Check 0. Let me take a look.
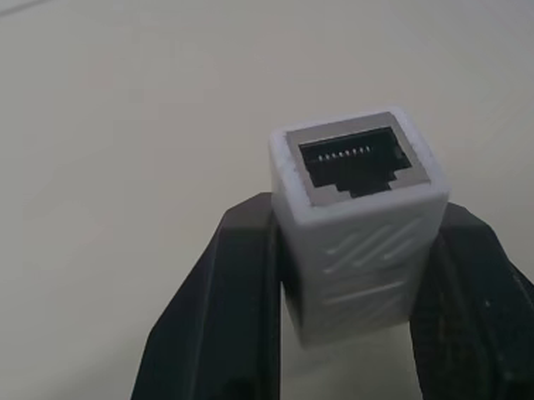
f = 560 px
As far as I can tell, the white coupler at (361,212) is 7.0cm from the camera.
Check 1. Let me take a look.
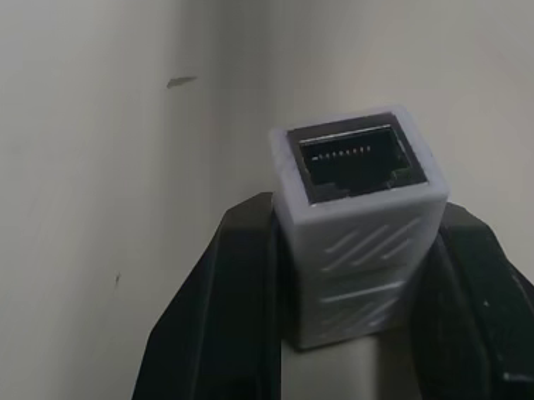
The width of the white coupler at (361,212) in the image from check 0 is 2.1cm.
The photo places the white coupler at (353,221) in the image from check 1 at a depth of 7.1cm.
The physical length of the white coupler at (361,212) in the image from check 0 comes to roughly 3.3cm.
